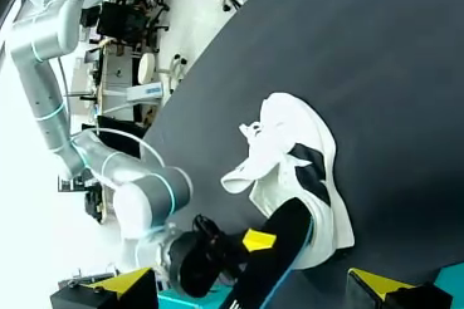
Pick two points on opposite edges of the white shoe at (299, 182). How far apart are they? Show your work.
Real span ~ 25.2 cm
Edge pixels: (248, 126), (354, 243)
Span in the image = sqrt((354 - 248)**2 + (243 - 126)**2) = 158 px
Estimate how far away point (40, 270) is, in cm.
210.2
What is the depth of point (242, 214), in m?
0.592
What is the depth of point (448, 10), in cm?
23.6
